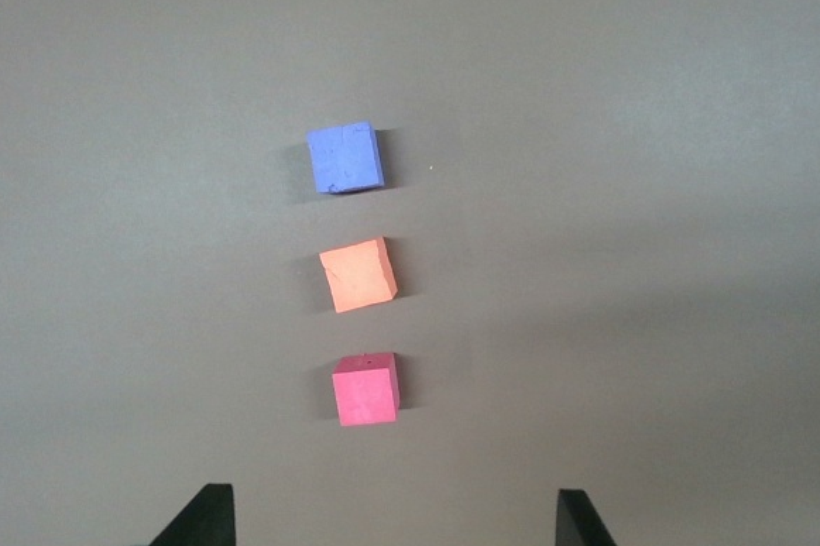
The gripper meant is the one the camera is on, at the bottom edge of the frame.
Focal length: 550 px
In the image from the wrist camera, what shift lines the gripper up on the orange block at (359, 268)? A rough figure will do.

0.06 metres left, then 0.07 metres up

Ignoring left-right and up-down, how far ahead of the fingers along the approach axis is the purple-blue cube at (343, 151)? A rough figure will do.

0.38 metres

How far off is the pinkish-red cube at (364, 378) from the hand's fingertips? A rough figure will do.

0.41 metres

Where does the purple-blue cube at (343, 151) sit, left or right, with respect to the gripper?

Left

